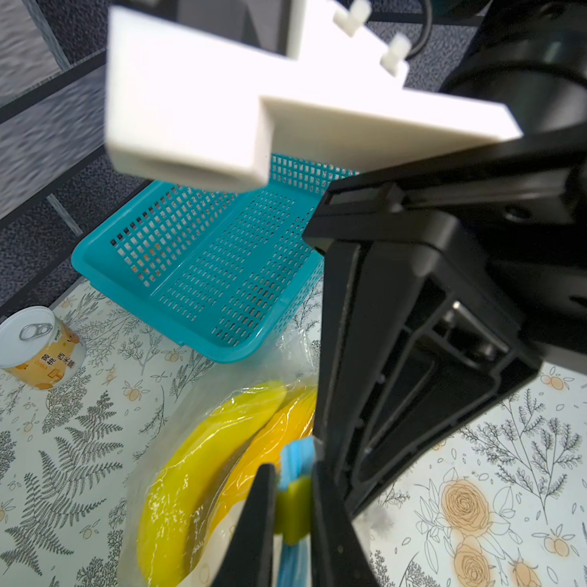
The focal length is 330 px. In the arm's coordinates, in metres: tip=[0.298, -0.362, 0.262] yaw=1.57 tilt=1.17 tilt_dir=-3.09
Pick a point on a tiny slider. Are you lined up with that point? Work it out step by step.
Tiny slider: pixel (296, 502)
Where the gripper would land if lowered vertically: (288, 478)
Error right in the picture ≈ 0.003 m
Error up in the picture ≈ -0.007 m
Picture right, in the arm's axes = (cos(yaw), sin(yaw)) = (cos(1.57), sin(1.57)) = (0.001, 1.000)
Picture up, in the arm's axes = (-sin(yaw), cos(yaw)) = (-1.000, 0.001)
Move = error right × picture right + error up × picture up = 0.003 × (0.001, 1.000) + (-0.007) × (-1.000, 0.001) = (0.007, 0.003) m
New position = tip + move = (0.298, -0.362) + (0.007, 0.003) = (0.305, -0.359) m
Length of the move = √(0.007² + 0.003²) = 0.008 m
Lined up (within 0.02 m)? 0.008 < 0.02, so yes
